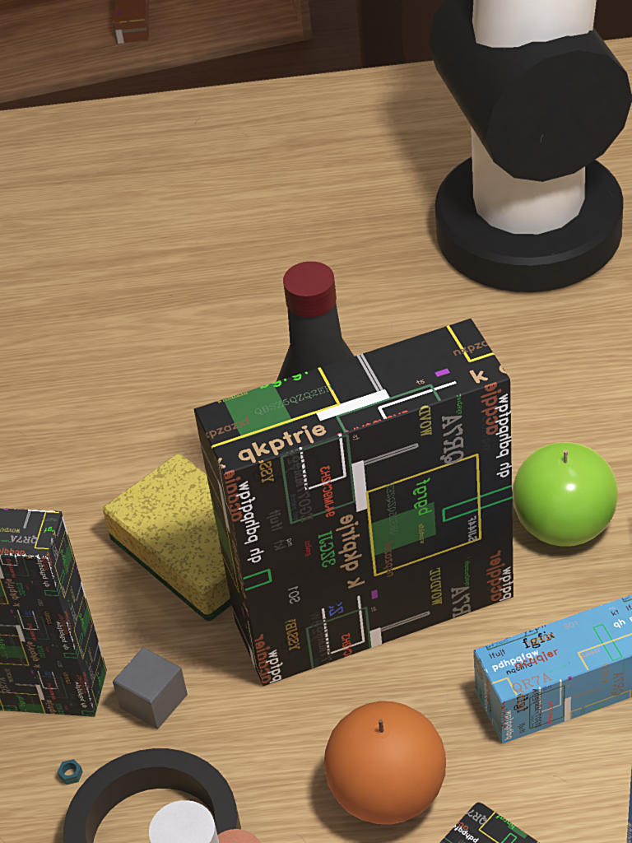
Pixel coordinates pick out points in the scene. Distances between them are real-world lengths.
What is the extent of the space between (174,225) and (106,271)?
7.1cm

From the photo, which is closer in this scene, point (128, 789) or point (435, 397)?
point (435, 397)

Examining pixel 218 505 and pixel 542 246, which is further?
pixel 542 246

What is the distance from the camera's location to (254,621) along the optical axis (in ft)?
3.71

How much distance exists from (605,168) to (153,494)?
451 millimetres

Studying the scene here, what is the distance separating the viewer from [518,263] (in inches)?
54.26

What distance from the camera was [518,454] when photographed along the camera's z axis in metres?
1.29

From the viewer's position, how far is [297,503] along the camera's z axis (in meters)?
1.07

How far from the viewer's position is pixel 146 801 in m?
1.13

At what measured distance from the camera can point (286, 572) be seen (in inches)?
43.64

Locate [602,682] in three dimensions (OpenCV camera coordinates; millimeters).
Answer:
(172, 157, 1125)

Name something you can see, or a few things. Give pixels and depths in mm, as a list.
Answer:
- block [150,687]: 1148 mm
- sponge [174,533]: 1227 mm

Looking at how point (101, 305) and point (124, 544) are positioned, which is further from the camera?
point (101, 305)

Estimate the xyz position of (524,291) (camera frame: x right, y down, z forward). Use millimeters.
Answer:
(156, -97, 1396)

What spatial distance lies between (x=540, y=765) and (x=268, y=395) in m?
0.28

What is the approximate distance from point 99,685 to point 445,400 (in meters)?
0.30

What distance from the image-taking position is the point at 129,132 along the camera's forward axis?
1577mm

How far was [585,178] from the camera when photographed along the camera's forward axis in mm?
1433
